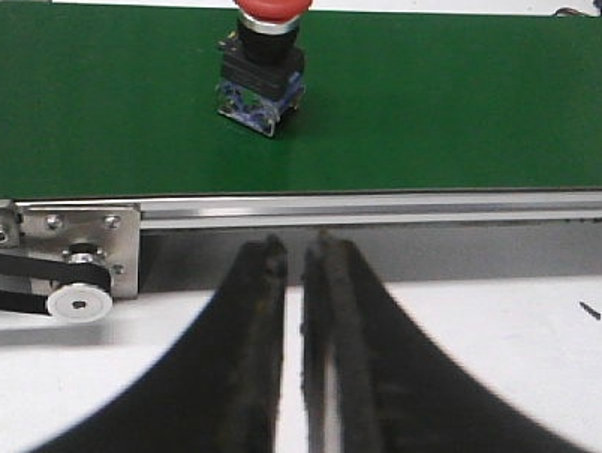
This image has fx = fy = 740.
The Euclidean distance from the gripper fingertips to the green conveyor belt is eleven inches.
